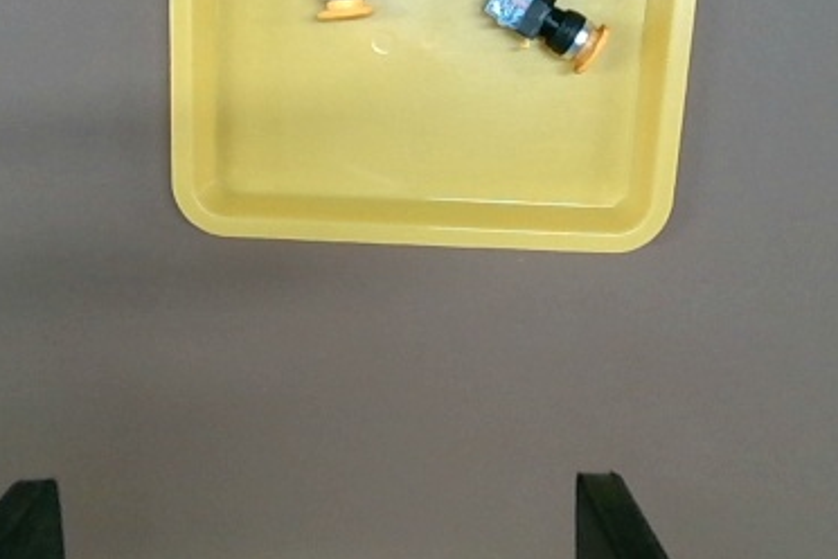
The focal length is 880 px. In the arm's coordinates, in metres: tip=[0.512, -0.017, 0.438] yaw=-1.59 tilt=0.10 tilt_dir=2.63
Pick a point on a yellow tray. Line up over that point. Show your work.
Yellow tray: at (408, 125)
Where the gripper would land: (385, 131)
Gap right in the picture ≈ 0.016 m
Gap up in the picture ≈ 0.004 m
Picture right, in the arm's axes = (cos(yaw), sin(yaw)) = (cos(-1.59), sin(-1.59)) = (-0.019, -1.000)
Picture up, in the arm's axes = (-sin(yaw), cos(yaw)) = (1.000, -0.019)
Move = gap right × picture right + gap up × picture up = 0.016 × (-0.019, -1.000) + 0.004 × (1.000, -0.019) = (0.004, -0.016) m
Target = tip + move = (0.512, -0.017) + (0.004, -0.016) = (0.516, -0.033) m
Length of the move = √(0.004² + (-0.016)²) = 0.016 m
Lined up to begin with (within 0.02 m)? 0.016 < 0.02, so yes
